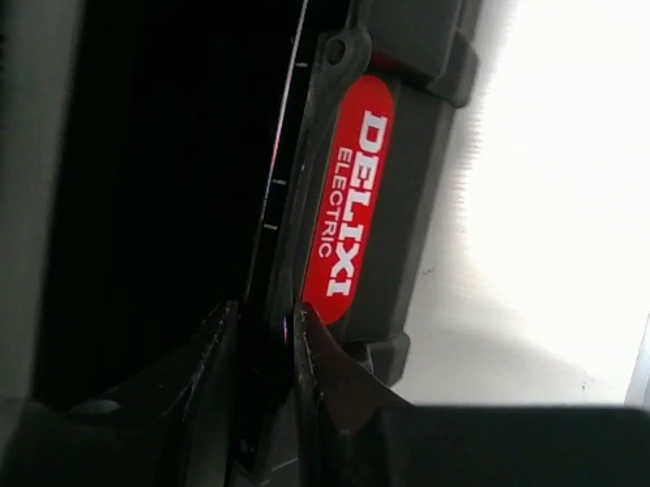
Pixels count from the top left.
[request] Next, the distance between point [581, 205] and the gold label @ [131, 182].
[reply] No gold label in view, so I can't say.
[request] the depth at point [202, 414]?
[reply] It's roughly 7.7 cm from the lens.
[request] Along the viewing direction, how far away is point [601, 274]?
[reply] Roughly 30.3 cm.
